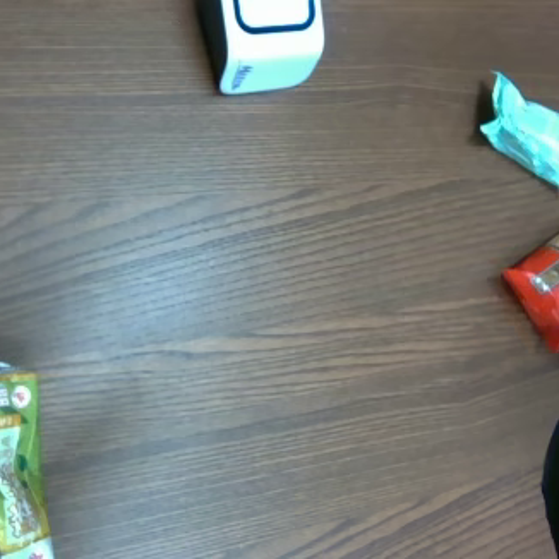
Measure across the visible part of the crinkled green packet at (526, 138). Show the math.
Physical span ~ 6.4 cm
Opposite edges: (514, 160), (544, 108)
Span in the image = sqrt((544 - 514)**2 + (160 - 108)**2) = 60 px
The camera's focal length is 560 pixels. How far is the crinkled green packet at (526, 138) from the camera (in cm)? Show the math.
Distance from the camera = focal length * physical span / span in the image = 560 * 6.4 / 60 = 59.7 cm
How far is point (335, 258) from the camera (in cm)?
50.2
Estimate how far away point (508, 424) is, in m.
0.521
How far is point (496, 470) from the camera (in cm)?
50.7
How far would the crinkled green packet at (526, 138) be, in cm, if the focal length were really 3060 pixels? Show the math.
Distance from the camera = focal length * physical span / span in the image = 3060 * 6.4 / 60 = 326.4 cm
